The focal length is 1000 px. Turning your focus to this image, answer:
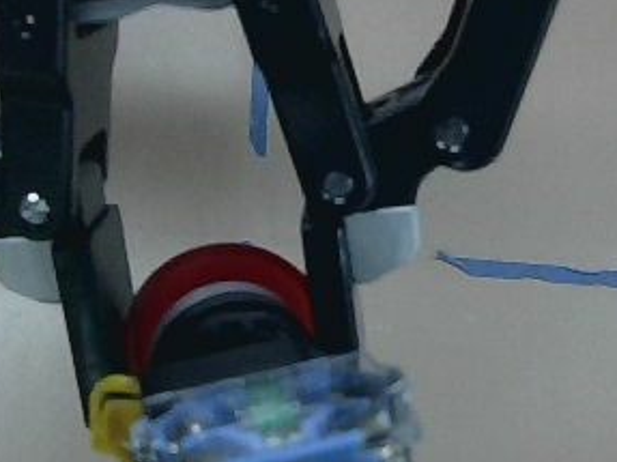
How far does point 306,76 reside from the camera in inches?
6.21

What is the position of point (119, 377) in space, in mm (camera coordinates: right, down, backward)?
(-33, 26, -172)

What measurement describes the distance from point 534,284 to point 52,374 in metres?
0.258

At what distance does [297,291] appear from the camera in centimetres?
18.4

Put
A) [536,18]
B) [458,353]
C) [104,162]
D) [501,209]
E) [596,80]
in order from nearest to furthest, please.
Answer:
[536,18]
[104,162]
[458,353]
[501,209]
[596,80]

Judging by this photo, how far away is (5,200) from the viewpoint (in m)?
0.168

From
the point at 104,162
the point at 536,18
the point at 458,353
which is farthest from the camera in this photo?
the point at 458,353

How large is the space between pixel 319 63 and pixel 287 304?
0.047 m

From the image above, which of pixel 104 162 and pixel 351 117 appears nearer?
pixel 351 117

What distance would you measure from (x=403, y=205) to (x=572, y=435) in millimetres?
379

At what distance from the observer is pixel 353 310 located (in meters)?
0.177

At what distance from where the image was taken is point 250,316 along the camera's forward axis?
174mm

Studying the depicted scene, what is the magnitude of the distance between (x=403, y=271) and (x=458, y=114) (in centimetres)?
37.8

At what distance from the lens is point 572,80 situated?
1.962 feet

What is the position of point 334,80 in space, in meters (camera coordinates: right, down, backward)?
(0.004, -0.023, -0.157)

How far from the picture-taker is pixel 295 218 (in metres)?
0.545

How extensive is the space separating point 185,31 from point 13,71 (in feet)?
1.432

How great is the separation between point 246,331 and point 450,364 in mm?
364

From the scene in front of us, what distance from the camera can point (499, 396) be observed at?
516 millimetres

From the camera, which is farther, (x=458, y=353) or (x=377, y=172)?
(x=458, y=353)

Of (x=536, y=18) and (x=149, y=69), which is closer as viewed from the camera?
(x=536, y=18)

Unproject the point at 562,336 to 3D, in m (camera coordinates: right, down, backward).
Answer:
(0.134, 0.056, -0.533)

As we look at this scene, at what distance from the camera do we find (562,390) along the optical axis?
52.1 centimetres
